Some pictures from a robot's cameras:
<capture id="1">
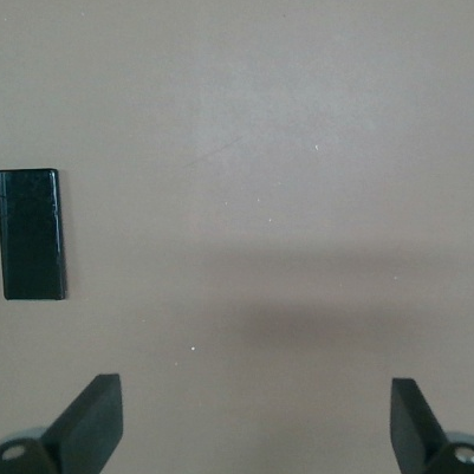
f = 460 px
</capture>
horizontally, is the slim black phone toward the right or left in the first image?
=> left
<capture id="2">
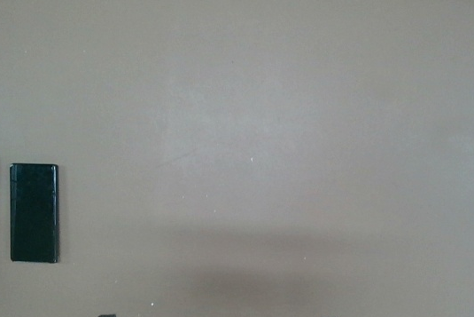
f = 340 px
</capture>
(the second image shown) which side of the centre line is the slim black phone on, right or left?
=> left
